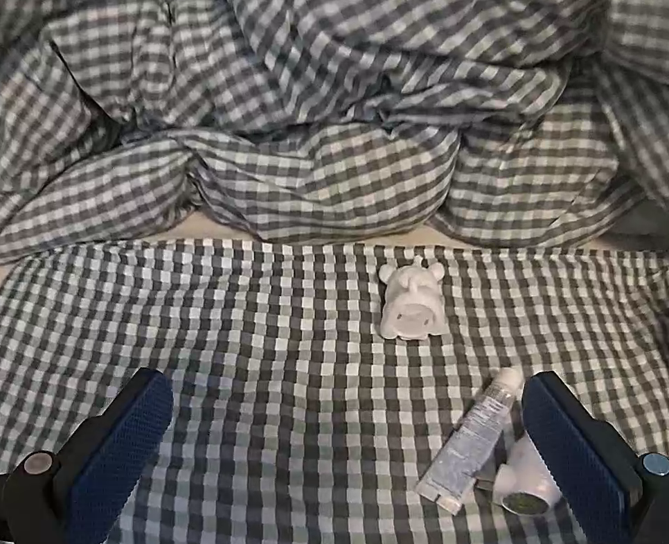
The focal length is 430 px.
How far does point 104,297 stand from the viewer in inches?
13.76

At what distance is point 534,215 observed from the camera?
0.381 metres

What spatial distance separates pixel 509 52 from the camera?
29.9 centimetres

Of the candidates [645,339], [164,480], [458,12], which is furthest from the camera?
[645,339]

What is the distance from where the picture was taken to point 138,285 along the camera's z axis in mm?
360

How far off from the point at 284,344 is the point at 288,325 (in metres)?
0.019

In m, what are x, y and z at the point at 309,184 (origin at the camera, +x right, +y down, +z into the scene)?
(-0.023, -0.079, 0.384)

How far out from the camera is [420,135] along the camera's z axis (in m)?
0.362

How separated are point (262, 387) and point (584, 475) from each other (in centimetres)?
25.2

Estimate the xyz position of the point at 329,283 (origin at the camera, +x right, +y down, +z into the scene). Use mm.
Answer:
(-5, 10, 369)

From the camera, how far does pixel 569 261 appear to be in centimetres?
38.5

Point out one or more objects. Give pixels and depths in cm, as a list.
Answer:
- flat gingham sheet (259, 470): 24.8 cm
- heaped gingham duvet (334, 53): 29.4 cm
- white figurine (413, 303): 31.3 cm

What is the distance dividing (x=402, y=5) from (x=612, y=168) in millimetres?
252

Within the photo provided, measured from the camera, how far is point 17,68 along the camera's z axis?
282 millimetres

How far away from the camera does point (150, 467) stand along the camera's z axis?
246 millimetres

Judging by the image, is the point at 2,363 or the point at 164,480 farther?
the point at 2,363

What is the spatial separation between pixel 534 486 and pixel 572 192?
27.8 centimetres
